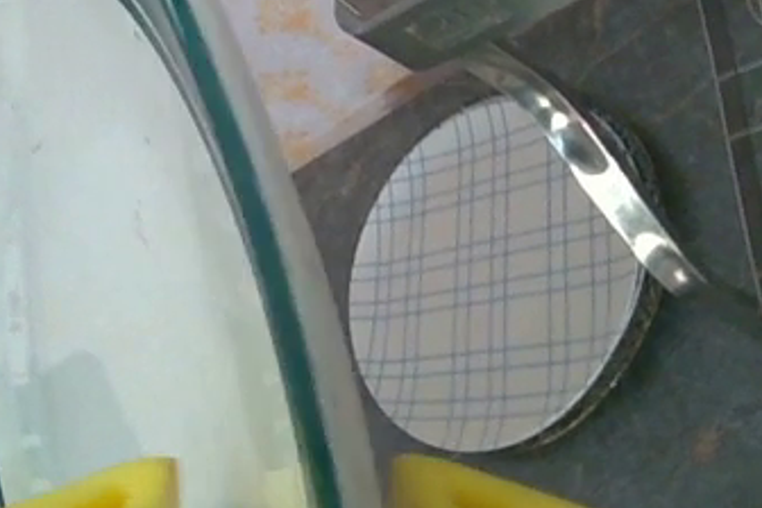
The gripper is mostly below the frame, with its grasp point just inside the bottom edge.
Q1. lateral delta fingertips to the plate located at (114,295)
Options: left by 2.8 cm | right by 2.8 cm
A1. left by 2.8 cm

Q2. Robot, how far forward along the tool axis is the plate located at (114,295) from your fingertips?
Options: 4.8 cm | 6.7 cm
A2. 4.8 cm

